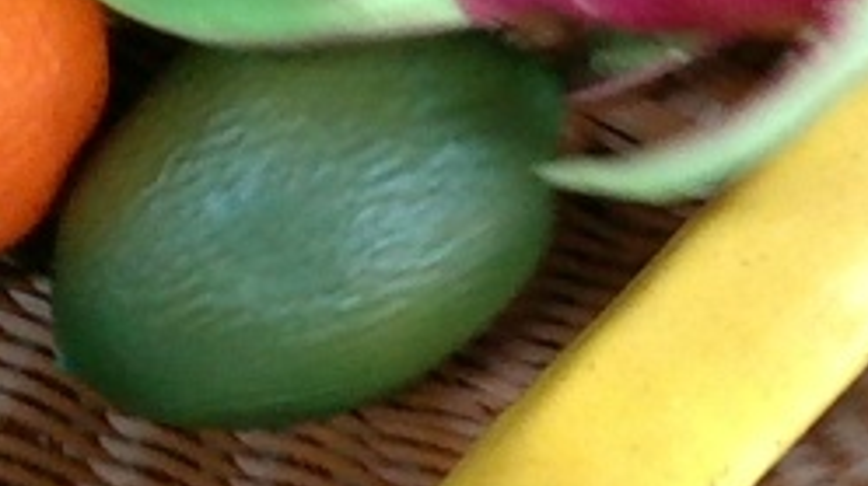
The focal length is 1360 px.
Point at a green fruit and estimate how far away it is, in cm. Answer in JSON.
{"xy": [295, 229], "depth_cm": 20.1}
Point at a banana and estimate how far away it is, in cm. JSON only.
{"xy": [596, 484], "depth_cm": 16.2}
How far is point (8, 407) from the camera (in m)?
0.239
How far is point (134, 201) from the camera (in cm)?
20.3
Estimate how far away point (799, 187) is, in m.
0.177
